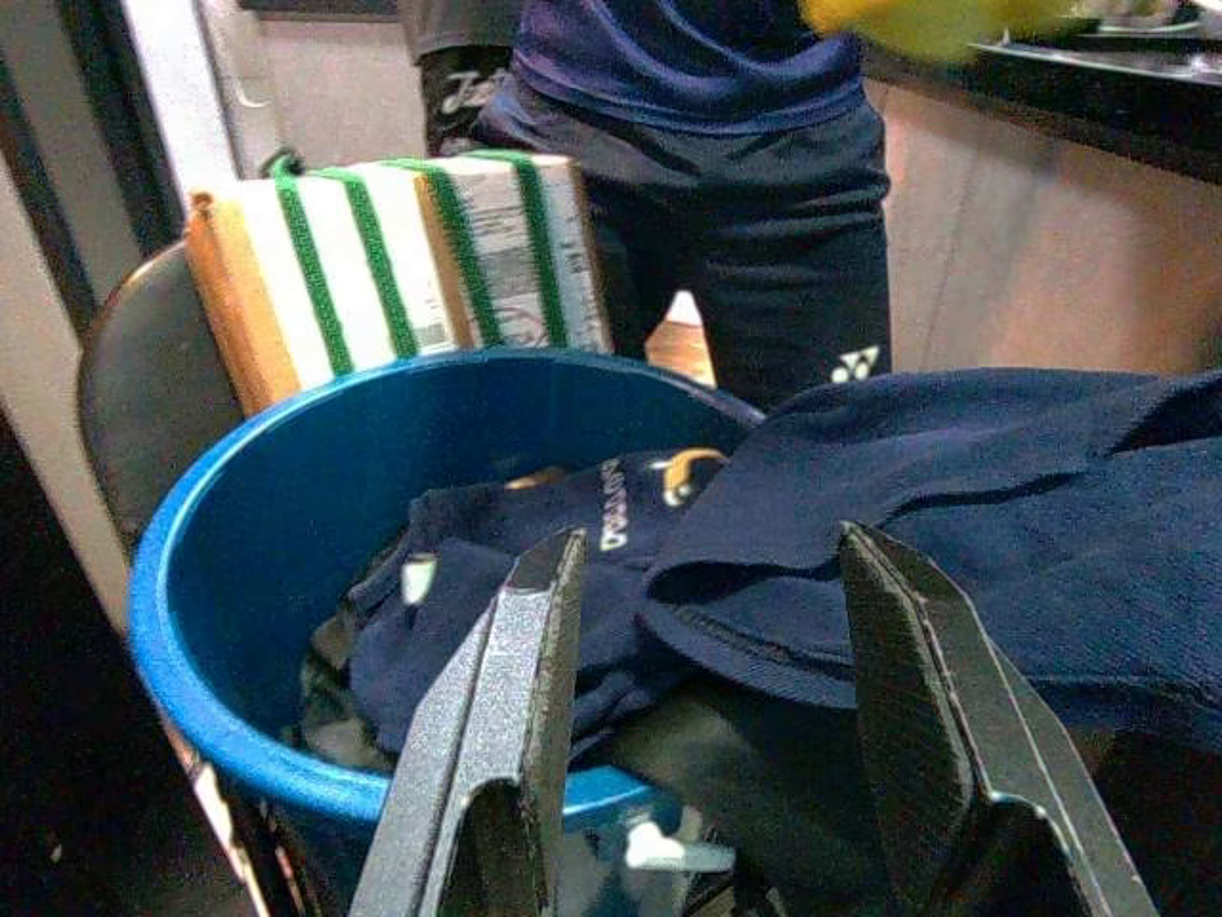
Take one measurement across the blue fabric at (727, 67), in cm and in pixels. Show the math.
True size ~ 28.6 cm
Edges: (514, 67), (858, 67)
Size in pixels = 858 - 514 = 344 px
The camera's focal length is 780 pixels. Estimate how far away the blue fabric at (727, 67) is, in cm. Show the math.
Distance from the camera = focal length * true size / size in pixels = 780 * 28.6 / 344 = 64.8 cm
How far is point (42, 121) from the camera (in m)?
0.736
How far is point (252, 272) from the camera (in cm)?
41.9
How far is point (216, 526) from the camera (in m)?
0.349
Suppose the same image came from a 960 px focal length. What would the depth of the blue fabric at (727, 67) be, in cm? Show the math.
Distance from the camera = focal length * true size / size in pixels = 960 * 28.6 / 344 = 79.8 cm
